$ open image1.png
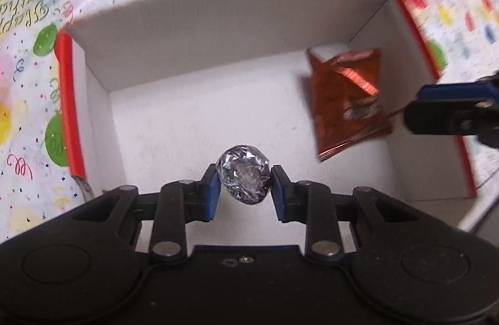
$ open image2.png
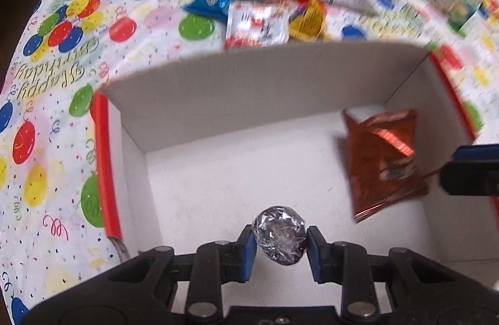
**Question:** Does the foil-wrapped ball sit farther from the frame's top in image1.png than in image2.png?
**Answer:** no

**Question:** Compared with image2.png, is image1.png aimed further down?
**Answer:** yes

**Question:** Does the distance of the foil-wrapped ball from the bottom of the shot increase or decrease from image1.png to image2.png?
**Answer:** decrease

